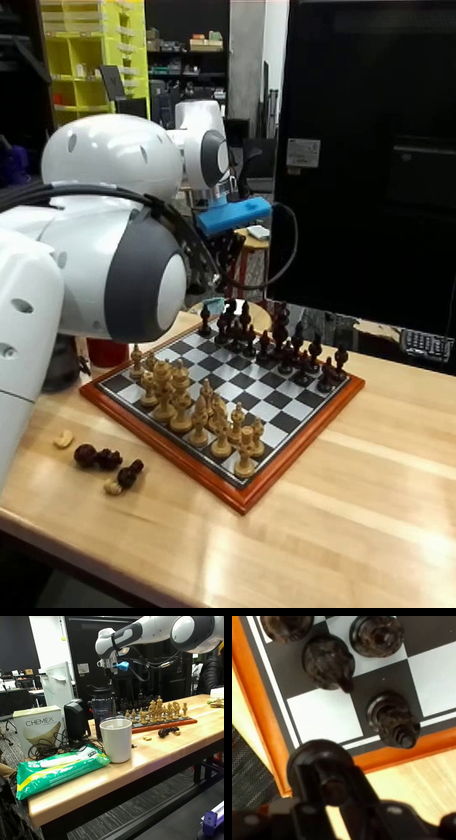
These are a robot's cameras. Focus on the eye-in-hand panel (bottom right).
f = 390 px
* **which nearer point [254, 823] vs point [283, 776]:** Point [254, 823].
* **distant one of the chess board near [449, 676], point [368, 788]:** The chess board near [449, 676].
* **sensor-to-point [397, 632] distance:** 204 millimetres.
* **nearest to cam (point [405, 716]|point [260, 718]):** Point [405, 716].
* **point [283, 775] depth from viewpoint:** 285 millimetres.
* **dist the chess board near [449, 676] to point [368, 788]:** 137 millimetres.
* **point [397, 632] to point [283, 776] straight line:** 134 millimetres.
